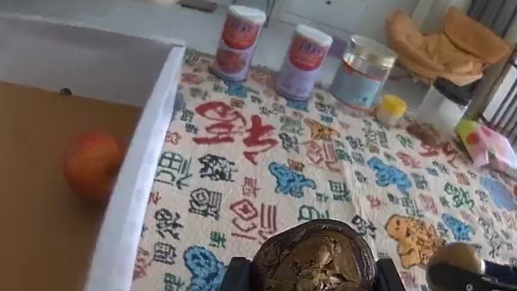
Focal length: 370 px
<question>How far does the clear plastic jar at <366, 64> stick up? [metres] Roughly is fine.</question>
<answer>0.12</answer>
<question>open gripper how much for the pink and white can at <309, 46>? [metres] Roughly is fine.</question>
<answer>0.06</answer>
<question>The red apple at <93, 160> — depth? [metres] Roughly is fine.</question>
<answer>0.28</answer>
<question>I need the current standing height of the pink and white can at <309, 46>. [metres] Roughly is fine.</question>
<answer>0.12</answer>
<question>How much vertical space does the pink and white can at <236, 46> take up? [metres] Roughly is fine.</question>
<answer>0.12</answer>
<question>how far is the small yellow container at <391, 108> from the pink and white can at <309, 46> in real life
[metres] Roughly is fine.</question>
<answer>0.20</answer>
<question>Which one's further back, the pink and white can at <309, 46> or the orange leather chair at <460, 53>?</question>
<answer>orange leather chair</answer>
